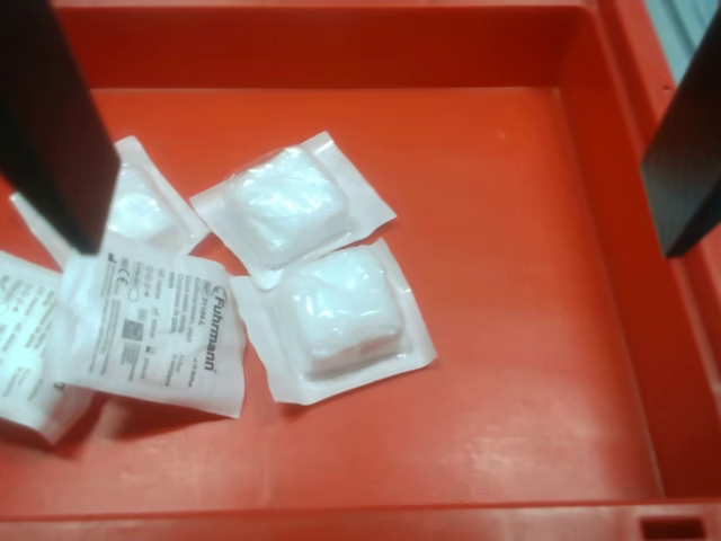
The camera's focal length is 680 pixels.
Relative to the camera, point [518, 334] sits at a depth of 34 centimeters.
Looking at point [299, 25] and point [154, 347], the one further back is point [299, 25].
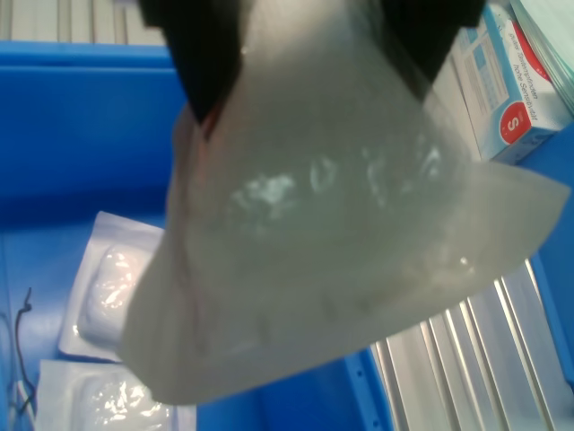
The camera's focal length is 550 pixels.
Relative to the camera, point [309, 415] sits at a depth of 27 centimeters.
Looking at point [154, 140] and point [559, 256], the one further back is point [559, 256].
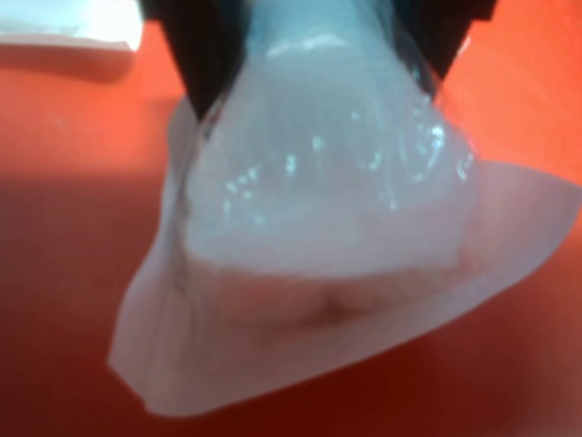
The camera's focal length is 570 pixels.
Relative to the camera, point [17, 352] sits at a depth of 9 centimeters.
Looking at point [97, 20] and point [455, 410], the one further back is point [97, 20].
